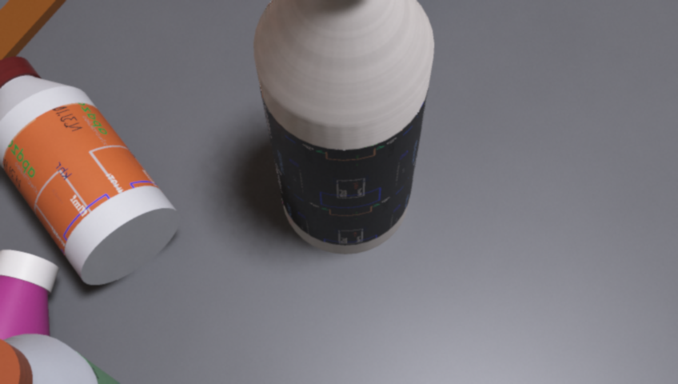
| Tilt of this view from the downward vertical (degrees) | 22 |
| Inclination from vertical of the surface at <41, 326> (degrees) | 14 |
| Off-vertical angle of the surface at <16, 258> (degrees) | 88 |
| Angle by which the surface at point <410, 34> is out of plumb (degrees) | 26 |
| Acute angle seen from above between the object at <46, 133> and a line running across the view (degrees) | 51 |
